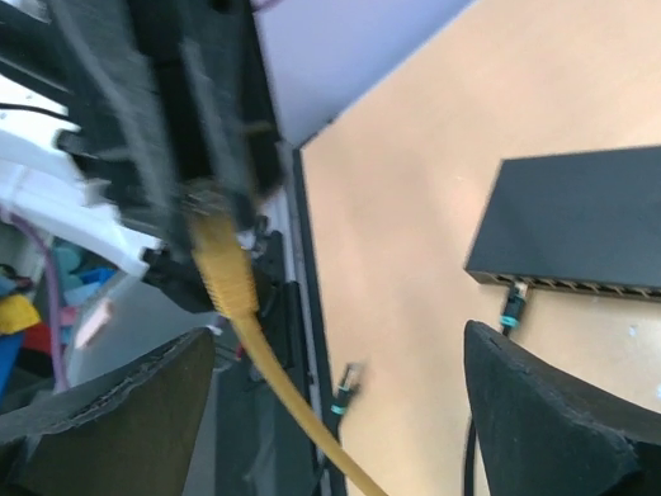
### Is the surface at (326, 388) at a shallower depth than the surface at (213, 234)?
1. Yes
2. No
2

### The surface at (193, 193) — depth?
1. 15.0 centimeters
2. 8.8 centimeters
1

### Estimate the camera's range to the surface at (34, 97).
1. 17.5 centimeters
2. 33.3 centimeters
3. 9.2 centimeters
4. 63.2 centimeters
2

